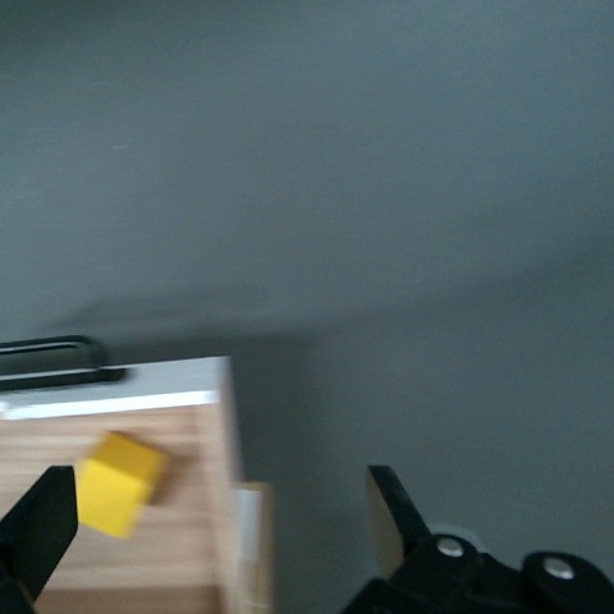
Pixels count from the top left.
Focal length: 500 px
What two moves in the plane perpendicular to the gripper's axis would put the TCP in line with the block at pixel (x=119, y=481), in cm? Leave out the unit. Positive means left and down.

7.7, 8.7

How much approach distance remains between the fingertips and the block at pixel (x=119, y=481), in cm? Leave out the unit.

18.5

